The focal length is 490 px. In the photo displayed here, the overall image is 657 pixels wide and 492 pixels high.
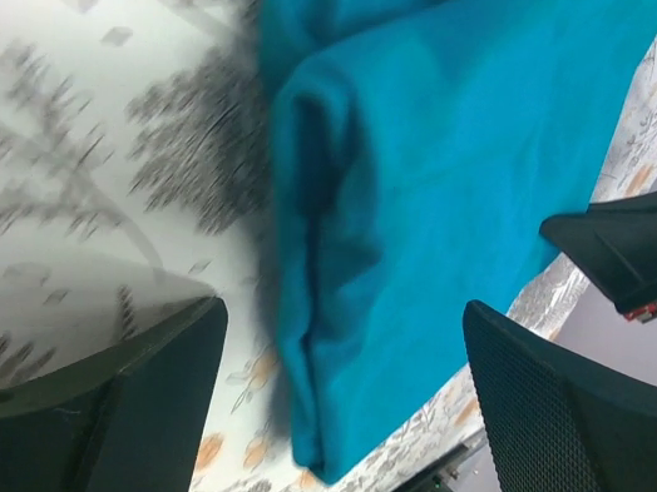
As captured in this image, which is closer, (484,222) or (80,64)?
(80,64)

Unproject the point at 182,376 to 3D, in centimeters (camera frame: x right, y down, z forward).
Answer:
(-3.4, 3.0, 11.5)

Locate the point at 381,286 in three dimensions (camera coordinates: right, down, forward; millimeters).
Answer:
(17, 13, 159)

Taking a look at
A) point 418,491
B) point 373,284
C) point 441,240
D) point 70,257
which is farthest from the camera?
point 418,491

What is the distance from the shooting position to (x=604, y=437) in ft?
0.215

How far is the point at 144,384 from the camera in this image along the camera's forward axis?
95 millimetres

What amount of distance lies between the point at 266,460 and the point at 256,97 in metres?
0.175

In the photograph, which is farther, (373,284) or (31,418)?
(373,284)

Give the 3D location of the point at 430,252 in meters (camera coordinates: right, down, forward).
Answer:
(0.038, 0.002, 0.180)

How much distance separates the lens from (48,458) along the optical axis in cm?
6.5

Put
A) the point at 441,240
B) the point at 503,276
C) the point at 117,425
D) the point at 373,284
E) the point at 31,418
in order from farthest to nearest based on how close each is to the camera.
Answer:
the point at 503,276 → the point at 441,240 → the point at 373,284 → the point at 117,425 → the point at 31,418

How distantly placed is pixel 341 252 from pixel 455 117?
0.164ft

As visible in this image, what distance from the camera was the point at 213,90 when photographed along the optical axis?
0.115 meters

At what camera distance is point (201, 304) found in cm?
13.7

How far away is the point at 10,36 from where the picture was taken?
83 mm

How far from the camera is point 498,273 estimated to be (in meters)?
0.250

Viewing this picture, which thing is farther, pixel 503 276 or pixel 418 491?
pixel 418 491

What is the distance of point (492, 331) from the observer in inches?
4.59

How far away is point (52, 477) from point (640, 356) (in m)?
0.731

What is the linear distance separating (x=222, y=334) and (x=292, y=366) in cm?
3.5

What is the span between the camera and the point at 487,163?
180 millimetres

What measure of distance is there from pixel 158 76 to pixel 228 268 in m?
0.061

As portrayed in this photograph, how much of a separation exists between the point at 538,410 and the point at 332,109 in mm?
74
